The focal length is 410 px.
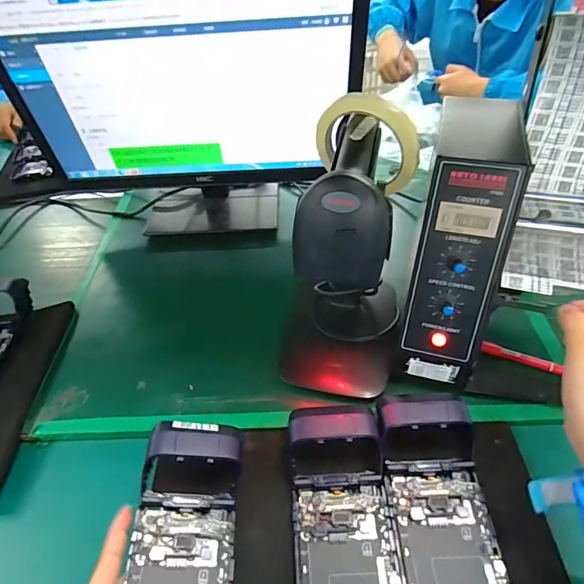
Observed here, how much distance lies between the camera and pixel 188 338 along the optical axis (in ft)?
1.676

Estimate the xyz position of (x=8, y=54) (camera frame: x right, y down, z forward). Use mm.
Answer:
(-324, -272, 462)

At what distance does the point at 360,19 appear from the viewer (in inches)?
17.52

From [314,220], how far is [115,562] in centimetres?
29.2

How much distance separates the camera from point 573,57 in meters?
0.362

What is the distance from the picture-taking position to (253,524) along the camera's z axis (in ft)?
1.176

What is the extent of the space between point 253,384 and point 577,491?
0.936ft

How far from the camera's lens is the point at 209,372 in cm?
46.3

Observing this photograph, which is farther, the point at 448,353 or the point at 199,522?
the point at 448,353

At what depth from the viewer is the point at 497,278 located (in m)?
0.358

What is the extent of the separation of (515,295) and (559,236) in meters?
0.067

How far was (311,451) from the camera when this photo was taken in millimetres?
410

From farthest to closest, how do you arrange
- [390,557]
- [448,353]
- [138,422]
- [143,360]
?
[143,360]
[138,422]
[448,353]
[390,557]

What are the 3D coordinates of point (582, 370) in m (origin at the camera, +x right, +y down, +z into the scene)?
(0.204, 0.055, 0.294)

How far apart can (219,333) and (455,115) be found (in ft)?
1.140

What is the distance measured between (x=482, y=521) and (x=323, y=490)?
0.431 ft

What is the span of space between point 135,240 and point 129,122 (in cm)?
17.1

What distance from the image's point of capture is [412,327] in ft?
1.288

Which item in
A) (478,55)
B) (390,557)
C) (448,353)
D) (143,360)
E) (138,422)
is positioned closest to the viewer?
(390,557)

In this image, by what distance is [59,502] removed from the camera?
712 mm

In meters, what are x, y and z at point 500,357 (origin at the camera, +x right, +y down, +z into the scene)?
(0.225, 0.071, 0.449)

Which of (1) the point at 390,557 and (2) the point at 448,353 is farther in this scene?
(2) the point at 448,353

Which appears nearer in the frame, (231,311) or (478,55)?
(231,311)
